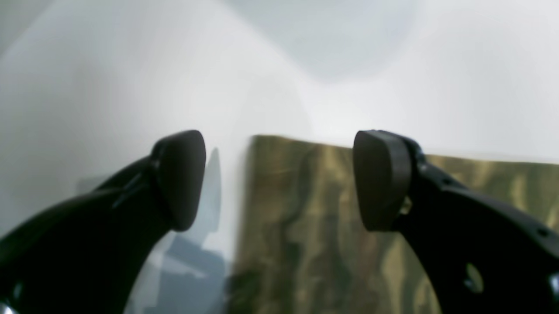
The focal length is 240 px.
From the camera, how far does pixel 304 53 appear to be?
0.144 meters

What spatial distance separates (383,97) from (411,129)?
0.087 feet

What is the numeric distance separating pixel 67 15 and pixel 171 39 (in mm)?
62

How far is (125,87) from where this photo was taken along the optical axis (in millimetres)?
133

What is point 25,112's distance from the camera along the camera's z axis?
129 millimetres

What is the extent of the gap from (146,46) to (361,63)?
128mm

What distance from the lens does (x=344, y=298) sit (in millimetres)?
139

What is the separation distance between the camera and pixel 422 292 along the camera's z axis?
14.3 centimetres

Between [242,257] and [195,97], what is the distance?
0.096 metres

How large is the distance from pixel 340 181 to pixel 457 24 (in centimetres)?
12.9

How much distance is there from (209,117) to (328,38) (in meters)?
0.087

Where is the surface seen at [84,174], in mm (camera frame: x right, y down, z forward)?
(-110, 8, 129)

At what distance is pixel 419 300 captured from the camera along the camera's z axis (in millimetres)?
143

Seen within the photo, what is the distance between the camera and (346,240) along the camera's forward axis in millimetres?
141

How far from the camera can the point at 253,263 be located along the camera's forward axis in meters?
0.138

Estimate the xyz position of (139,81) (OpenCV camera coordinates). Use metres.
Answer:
(-0.082, -0.044, 0.134)

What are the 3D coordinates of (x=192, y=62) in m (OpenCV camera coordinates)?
(-0.053, -0.056, 0.136)

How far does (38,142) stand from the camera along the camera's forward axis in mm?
128
